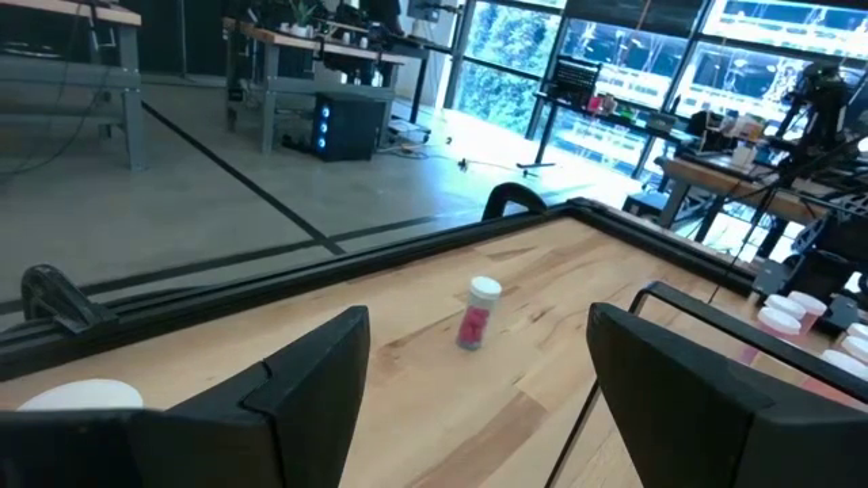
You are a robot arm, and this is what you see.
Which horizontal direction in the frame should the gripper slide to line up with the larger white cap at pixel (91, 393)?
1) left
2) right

1

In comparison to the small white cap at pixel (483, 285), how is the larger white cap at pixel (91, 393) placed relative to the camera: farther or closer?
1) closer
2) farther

1

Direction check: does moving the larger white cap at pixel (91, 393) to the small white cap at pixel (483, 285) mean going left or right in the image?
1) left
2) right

2

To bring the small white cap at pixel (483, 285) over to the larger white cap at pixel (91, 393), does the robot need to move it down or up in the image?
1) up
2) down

2

